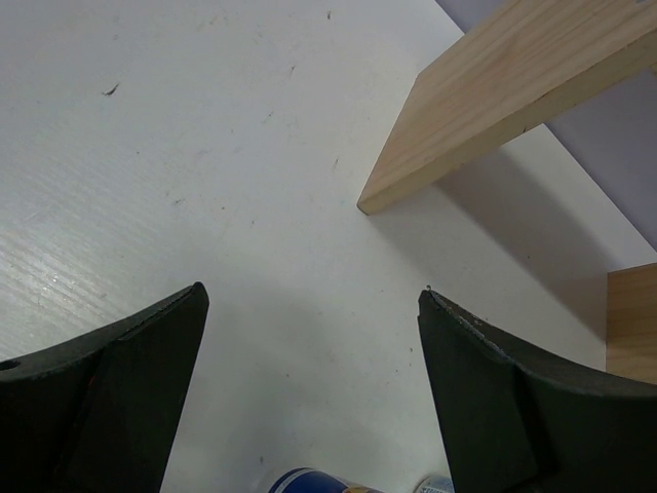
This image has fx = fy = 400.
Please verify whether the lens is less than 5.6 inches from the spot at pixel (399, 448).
no
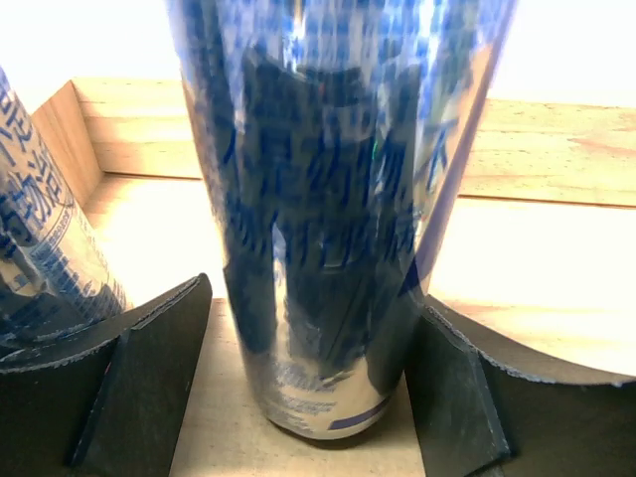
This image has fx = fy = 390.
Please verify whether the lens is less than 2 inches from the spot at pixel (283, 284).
no
